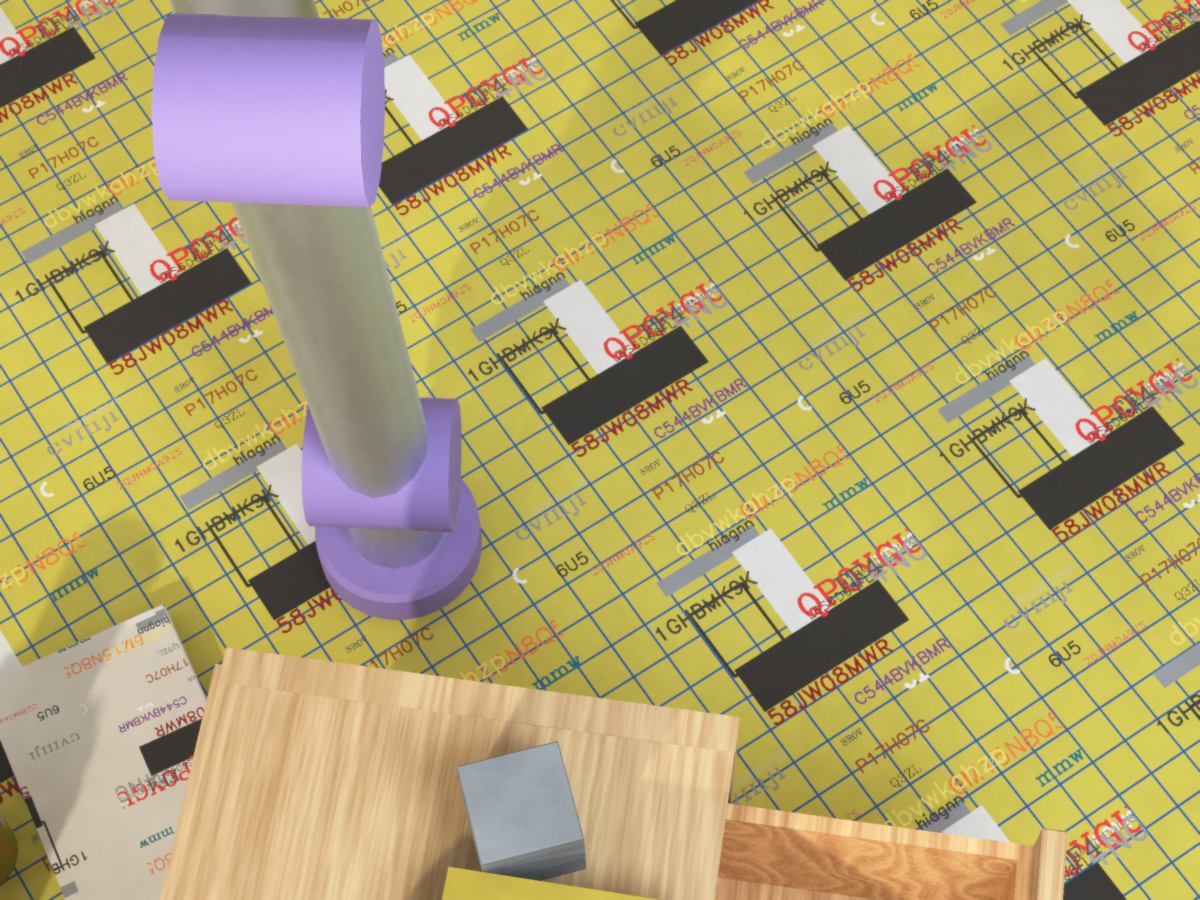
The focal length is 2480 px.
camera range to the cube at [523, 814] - 111 cm
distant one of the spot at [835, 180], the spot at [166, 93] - the spot at [835, 180]
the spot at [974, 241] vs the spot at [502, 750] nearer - the spot at [502, 750]
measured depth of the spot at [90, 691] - 150 cm
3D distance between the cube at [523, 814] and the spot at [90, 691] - 47 cm
